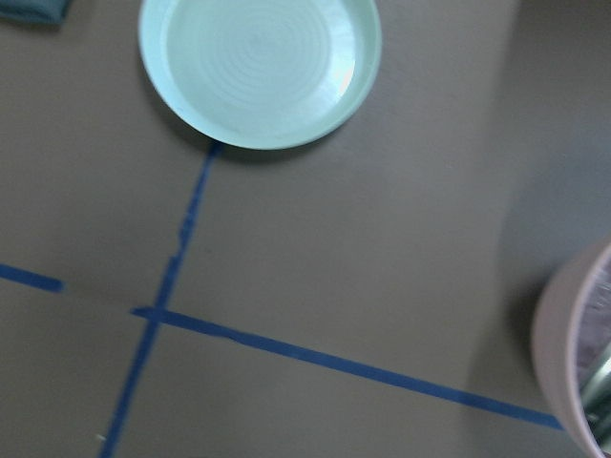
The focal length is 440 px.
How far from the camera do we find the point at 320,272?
362 mm

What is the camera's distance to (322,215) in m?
0.365

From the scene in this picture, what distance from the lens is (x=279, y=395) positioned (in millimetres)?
352

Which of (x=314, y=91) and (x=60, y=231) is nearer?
(x=60, y=231)

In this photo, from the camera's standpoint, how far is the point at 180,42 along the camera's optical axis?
0.354m

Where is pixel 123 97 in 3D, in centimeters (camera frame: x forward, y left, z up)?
(34.7, 14.4, 10.2)

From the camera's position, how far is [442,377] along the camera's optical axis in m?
0.371

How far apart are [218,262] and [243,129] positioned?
10.9 centimetres

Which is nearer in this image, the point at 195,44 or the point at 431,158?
the point at 195,44

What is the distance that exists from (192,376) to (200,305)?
0.179 ft

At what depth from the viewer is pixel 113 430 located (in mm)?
331

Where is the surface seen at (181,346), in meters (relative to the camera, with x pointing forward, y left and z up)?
(0.343, 0.097, -0.093)

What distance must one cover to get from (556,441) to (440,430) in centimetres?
10.8

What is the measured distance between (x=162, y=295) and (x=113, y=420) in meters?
0.099

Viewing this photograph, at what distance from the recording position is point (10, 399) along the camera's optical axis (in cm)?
32.2

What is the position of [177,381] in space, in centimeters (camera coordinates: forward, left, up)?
(34.1, 10.0, -11.9)

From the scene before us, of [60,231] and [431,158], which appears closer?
[60,231]

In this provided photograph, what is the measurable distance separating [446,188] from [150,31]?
0.273 metres

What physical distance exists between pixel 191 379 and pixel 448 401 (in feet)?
0.697

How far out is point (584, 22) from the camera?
0.415 metres

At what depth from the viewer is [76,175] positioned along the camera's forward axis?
1.110 feet
